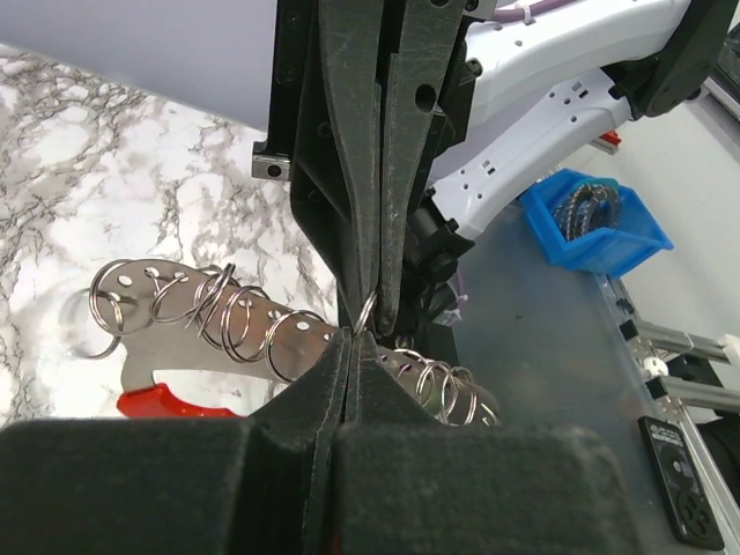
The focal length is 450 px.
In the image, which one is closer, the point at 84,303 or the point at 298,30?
the point at 298,30

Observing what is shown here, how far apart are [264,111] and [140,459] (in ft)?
2.423

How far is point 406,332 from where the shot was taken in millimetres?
559

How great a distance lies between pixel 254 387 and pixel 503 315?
1.293 feet

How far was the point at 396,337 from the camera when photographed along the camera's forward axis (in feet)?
1.804

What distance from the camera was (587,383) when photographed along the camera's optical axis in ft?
2.217

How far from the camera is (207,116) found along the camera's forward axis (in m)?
0.640

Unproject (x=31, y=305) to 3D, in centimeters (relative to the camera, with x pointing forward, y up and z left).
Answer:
(39.0, -2.0, 29.7)

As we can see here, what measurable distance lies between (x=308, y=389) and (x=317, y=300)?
17.55 inches

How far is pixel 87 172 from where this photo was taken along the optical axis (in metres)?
0.494

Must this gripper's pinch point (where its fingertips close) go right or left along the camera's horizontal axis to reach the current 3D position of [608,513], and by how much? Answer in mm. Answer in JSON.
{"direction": "right", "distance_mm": 22}

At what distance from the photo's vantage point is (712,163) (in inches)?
49.39

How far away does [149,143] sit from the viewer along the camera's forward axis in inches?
22.07

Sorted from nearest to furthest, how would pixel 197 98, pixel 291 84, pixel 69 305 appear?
1. pixel 291 84
2. pixel 69 305
3. pixel 197 98

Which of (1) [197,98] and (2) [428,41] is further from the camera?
(1) [197,98]

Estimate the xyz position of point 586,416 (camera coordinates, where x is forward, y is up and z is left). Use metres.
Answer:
(0.629, -0.187, -0.299)

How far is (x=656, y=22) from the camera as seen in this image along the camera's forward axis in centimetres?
32.7

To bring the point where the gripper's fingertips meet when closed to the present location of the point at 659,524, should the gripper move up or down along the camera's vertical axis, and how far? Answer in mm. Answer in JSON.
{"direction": "down", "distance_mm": 291}

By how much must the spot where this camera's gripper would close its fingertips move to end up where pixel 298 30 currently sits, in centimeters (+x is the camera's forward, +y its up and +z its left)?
(1.2, 10.9, 2.0)

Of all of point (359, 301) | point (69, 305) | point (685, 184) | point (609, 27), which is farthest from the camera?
point (685, 184)

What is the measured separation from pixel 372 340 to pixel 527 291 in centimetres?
65.8

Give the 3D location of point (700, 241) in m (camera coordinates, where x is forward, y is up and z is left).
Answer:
(1.258, 0.118, -0.918)

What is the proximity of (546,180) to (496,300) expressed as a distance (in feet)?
0.930

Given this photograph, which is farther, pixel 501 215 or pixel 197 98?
pixel 501 215

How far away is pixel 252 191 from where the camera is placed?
0.594 metres

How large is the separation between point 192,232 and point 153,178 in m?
0.089

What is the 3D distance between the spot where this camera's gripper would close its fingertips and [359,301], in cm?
1.3
